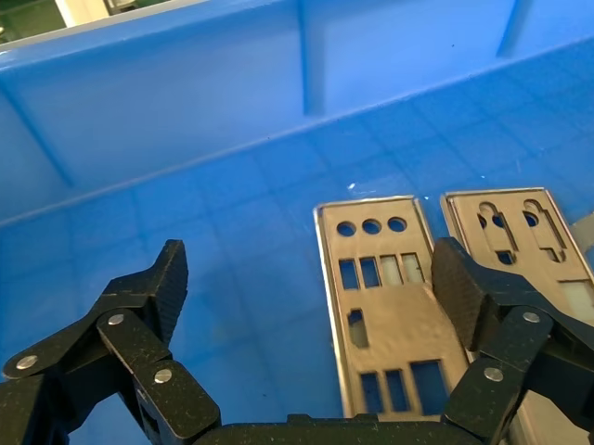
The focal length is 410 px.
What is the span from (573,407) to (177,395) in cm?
9.6

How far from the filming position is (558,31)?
9.82 inches

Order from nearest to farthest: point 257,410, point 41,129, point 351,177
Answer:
1. point 257,410
2. point 41,129
3. point 351,177

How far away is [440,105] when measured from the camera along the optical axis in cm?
23.4

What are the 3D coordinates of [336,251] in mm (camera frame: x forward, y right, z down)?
(174, 17, 13)

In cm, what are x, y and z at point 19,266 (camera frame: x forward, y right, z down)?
(17.8, -12.7, 2.0)

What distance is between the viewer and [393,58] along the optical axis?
214 millimetres

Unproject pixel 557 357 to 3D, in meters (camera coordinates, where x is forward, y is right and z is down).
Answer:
(0.101, 0.064, 0.033)

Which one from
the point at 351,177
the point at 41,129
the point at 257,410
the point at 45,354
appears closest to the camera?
the point at 45,354

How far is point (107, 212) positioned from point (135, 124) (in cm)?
4.7

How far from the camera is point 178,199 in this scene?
0.652 ft

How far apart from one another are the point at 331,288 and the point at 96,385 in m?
0.093

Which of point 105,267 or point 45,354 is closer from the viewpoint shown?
point 45,354

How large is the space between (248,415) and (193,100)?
13.5cm

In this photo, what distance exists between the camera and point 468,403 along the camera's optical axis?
7.9cm

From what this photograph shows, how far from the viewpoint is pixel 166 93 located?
0.576 ft

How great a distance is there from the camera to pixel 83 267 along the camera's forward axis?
0.177 m

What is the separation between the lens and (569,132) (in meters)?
0.217

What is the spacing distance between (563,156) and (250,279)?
0.551 ft

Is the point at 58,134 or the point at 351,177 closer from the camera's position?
the point at 58,134

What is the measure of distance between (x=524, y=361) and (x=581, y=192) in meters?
0.139

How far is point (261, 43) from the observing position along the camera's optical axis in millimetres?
177

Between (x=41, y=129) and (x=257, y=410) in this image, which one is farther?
(x=41, y=129)
